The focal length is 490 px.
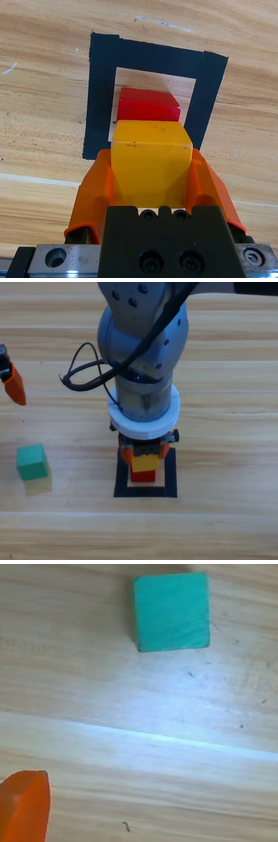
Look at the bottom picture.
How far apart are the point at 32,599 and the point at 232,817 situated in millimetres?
202

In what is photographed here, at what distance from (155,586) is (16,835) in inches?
7.28

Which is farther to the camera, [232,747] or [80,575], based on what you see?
[232,747]

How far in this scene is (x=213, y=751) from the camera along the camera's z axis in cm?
33.5

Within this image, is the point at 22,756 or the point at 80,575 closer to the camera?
the point at 80,575

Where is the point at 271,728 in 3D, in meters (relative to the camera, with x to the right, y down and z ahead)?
(0.092, 0.018, 0.334)

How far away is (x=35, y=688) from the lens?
1.039 feet

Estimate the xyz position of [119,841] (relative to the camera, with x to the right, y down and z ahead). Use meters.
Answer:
(-0.014, 0.100, 0.345)

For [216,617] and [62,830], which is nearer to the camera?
[216,617]

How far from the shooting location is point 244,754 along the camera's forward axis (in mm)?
337

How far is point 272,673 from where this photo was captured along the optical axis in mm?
325

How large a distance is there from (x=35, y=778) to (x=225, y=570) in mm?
217

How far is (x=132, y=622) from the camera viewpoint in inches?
12.28

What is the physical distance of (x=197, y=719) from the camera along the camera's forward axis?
1.078 ft

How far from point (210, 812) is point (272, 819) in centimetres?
4.8

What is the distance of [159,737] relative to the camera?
330 mm

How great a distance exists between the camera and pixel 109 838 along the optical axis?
0.344 meters

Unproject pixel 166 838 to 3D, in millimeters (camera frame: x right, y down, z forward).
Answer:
(20, 100, 347)

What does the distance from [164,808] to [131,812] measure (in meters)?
0.024

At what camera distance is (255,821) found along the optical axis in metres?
0.349

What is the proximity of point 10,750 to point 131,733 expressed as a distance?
8.1 cm
